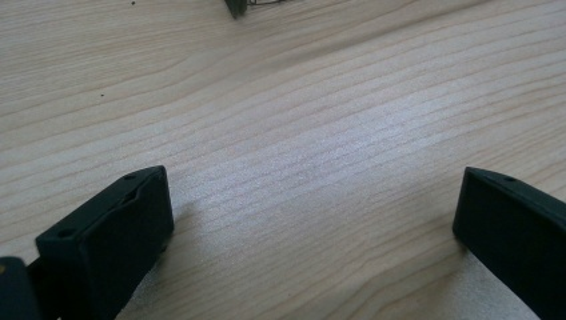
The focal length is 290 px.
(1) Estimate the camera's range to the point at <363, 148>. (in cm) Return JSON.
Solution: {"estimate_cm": 11.1}
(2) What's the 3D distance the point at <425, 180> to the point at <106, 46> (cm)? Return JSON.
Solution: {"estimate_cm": 15.0}
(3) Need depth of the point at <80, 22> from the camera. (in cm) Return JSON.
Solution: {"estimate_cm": 14.1}
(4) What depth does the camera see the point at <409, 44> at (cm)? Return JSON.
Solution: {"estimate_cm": 13.5}
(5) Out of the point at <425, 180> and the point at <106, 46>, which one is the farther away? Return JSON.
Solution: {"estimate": "point at <106, 46>"}
